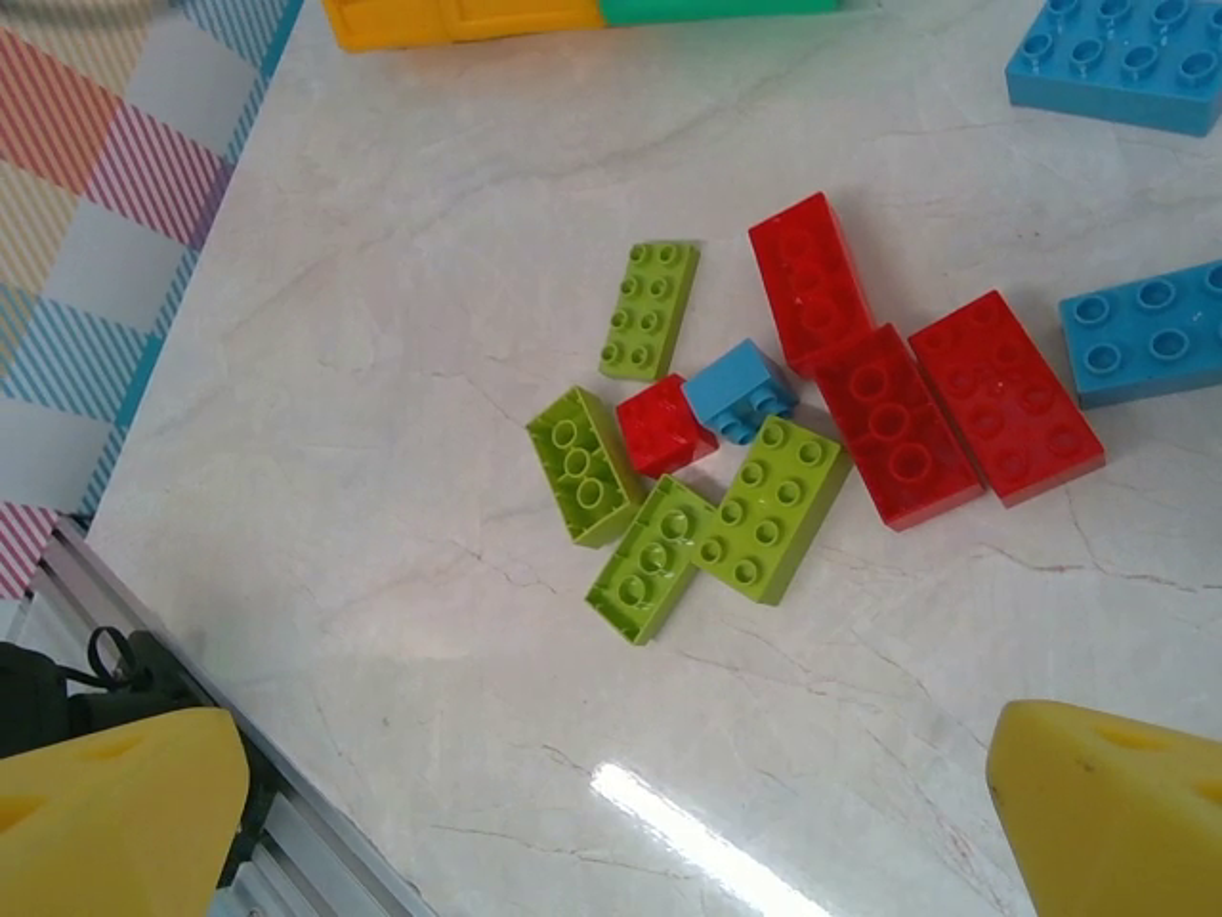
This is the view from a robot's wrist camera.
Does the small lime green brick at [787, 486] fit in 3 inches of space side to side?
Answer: Yes.
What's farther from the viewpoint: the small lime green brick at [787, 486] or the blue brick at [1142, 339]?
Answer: The small lime green brick.
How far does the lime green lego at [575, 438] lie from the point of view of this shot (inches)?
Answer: 12.8 inches.
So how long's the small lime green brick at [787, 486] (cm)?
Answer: 6.0 centimetres.
